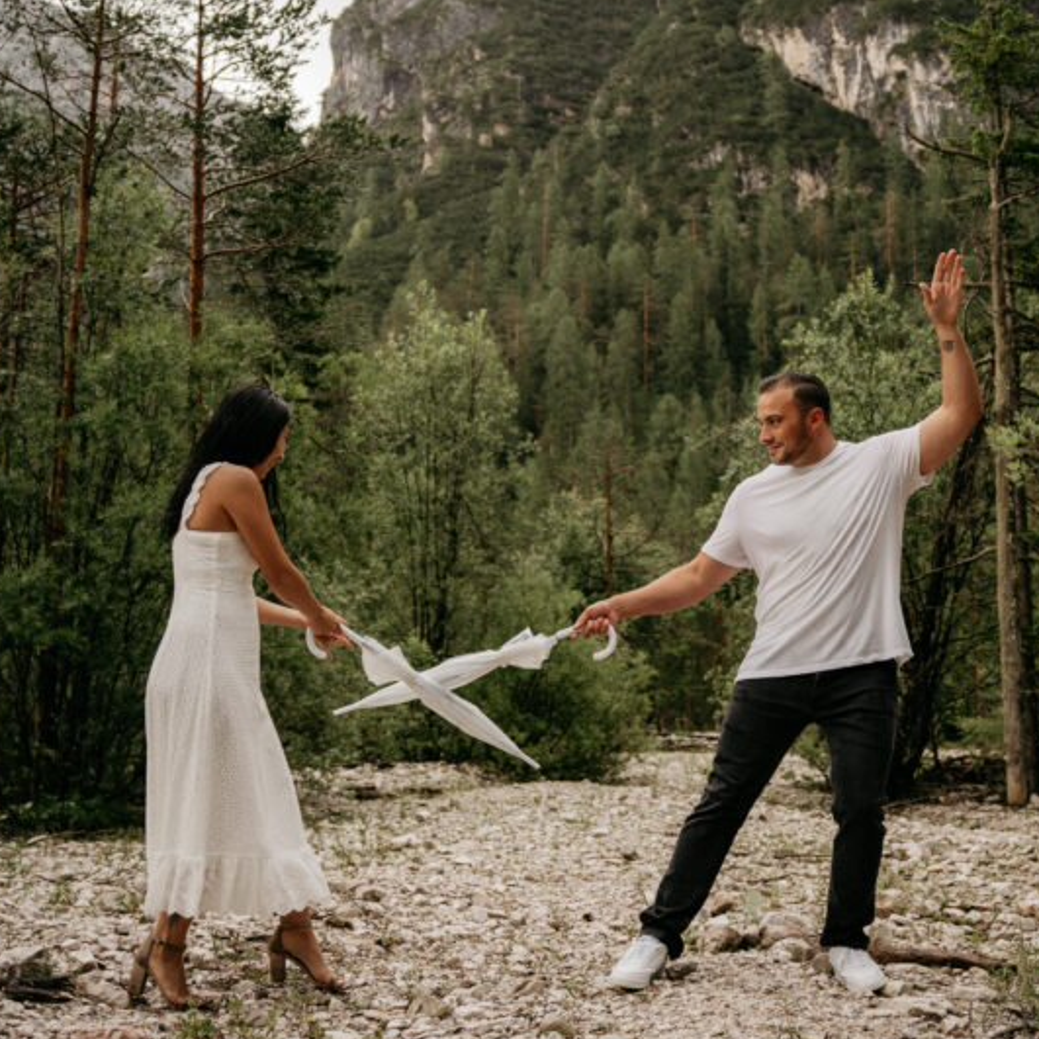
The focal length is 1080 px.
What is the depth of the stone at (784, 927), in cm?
566.8
